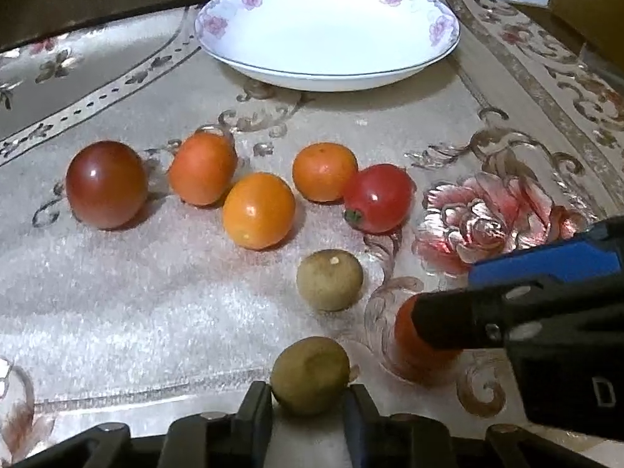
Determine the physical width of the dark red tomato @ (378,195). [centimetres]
3.0
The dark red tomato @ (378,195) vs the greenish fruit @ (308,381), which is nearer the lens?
greenish fruit
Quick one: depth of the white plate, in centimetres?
30.8
